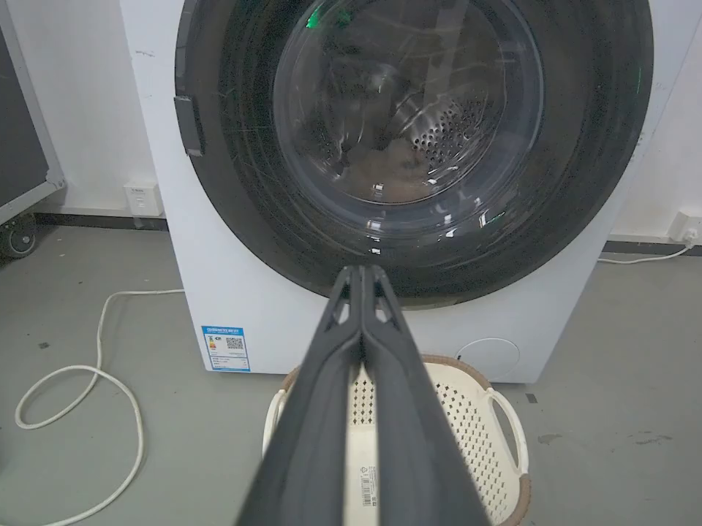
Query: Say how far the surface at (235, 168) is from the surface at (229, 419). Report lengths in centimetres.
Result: 42.8 centimetres.
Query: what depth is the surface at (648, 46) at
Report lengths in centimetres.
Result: 30.1 centimetres.
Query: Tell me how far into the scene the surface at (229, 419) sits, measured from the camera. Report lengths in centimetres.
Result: 61.3 centimetres.
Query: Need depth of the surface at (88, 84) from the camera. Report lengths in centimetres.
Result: 91.9 centimetres.
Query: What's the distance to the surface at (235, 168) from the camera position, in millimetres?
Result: 419 millimetres.
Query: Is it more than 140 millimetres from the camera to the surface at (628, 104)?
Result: Yes.
